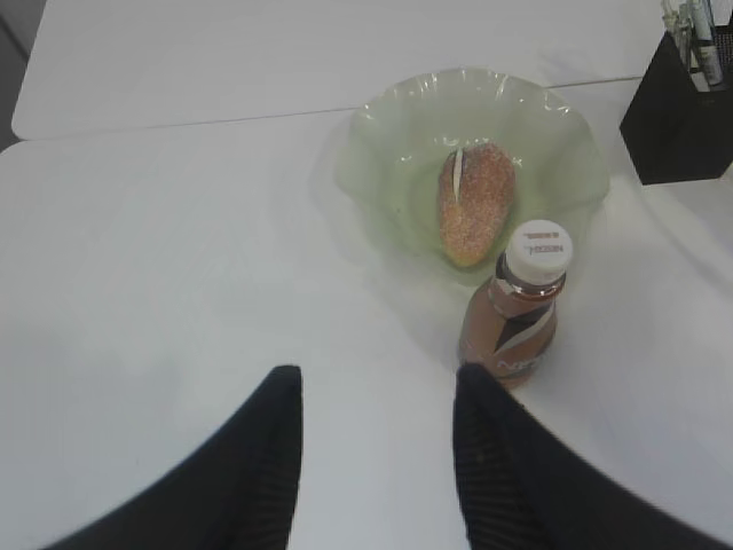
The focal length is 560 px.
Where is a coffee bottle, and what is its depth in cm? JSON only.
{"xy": [510, 321], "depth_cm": 32.7}
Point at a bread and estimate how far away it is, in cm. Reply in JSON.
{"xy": [474, 186], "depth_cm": 43.7}
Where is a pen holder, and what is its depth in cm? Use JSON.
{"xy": [676, 126], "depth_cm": 45.1}
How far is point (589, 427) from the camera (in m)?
0.398
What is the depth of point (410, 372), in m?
0.424
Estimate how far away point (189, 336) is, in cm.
45.0
